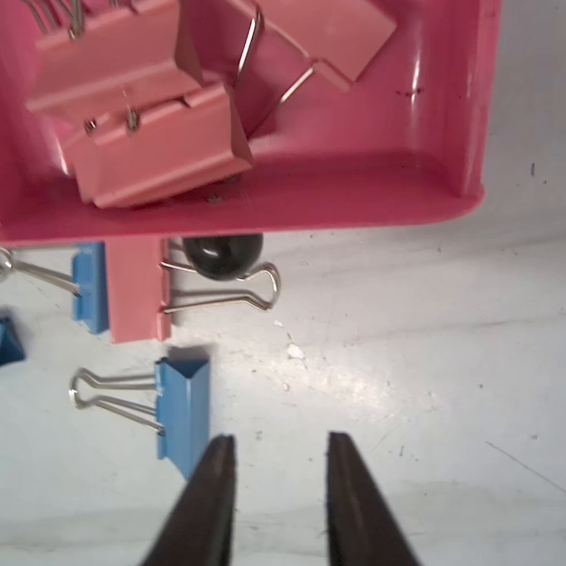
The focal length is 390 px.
Distance of the black knob at [223, 257] from the lens?
Answer: About 147 mm.
I need the width of the salmon-pink binder clip at [177, 146].
Answer: Roughly 30 mm.
please estimate depth for the salmon-pink binder clip at [177, 146]
Answer: Depth: 131 mm.
the depth at the pink binder clip at [119, 62]?
Answer: It's 124 mm away.
